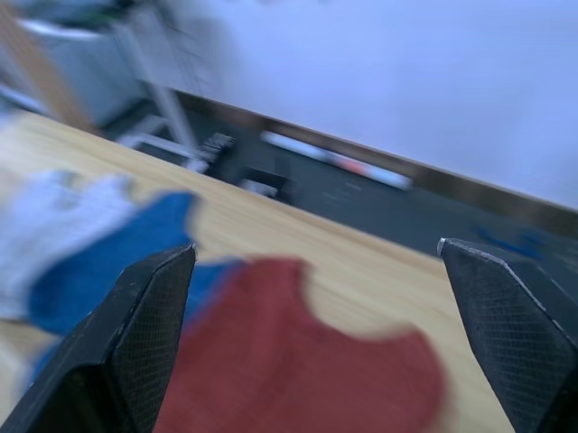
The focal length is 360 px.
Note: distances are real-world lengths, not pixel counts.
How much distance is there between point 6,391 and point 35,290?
3.37 inches

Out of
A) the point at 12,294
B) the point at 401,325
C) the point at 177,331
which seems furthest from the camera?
the point at 12,294

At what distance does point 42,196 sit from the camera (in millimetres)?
383

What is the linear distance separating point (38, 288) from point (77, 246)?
4.8cm

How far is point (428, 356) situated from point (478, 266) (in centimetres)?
14.2

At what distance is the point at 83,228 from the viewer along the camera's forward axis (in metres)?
0.35

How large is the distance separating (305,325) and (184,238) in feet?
0.47

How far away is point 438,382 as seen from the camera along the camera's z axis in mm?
193

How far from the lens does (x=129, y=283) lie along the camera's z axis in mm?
72

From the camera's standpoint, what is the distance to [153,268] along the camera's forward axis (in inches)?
3.06

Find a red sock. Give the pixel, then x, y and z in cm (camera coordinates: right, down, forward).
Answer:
[298, 362], at (0.6, 9.3, 22.0)

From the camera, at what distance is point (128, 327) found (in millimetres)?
62

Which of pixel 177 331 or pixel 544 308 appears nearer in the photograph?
pixel 544 308

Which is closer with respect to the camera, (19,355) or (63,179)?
(19,355)

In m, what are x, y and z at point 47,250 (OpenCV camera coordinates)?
(-0.229, 0.034, 0.329)

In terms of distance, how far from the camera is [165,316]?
3.11 inches

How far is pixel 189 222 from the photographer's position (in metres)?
0.33

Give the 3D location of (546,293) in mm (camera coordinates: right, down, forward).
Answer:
(49, 15, 65)
